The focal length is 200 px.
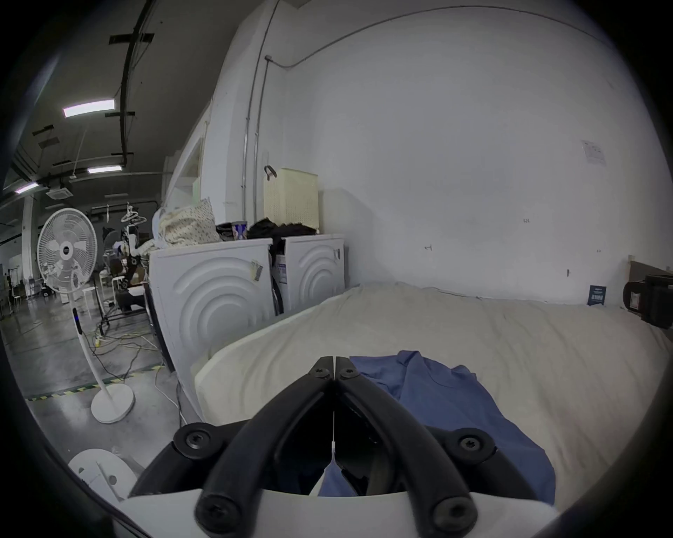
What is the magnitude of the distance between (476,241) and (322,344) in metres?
1.08

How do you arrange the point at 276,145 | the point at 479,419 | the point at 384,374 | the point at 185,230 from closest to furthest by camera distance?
the point at 479,419 → the point at 384,374 → the point at 185,230 → the point at 276,145

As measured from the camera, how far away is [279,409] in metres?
0.06

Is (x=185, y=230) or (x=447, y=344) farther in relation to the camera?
(x=185, y=230)

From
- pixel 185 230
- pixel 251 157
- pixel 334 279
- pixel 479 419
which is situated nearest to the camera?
pixel 479 419

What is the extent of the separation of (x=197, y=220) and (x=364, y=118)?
56.92 inches

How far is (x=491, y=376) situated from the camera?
35.8 centimetres

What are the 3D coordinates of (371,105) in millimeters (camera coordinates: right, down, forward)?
(278, -1330, 1243)

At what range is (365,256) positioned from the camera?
153.2cm

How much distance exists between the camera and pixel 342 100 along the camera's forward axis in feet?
4.52

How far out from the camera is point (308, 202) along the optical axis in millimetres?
1473

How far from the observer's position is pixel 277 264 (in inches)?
41.76

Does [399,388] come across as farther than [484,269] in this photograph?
No

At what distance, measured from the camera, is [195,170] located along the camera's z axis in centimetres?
291.7

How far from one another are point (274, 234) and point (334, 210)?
0.74 m

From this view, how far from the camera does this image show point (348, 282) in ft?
5.43

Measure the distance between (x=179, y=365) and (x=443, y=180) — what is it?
67.19 inches

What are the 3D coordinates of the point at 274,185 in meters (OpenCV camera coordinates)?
(-0.452, -0.613, 1.316)

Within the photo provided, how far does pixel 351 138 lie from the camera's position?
4.653ft

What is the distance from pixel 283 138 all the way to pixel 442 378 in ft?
8.07

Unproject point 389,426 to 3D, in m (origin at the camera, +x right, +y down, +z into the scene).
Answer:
(0.017, 0.051, 0.051)

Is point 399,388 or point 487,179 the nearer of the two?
point 399,388

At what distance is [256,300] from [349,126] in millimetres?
1525
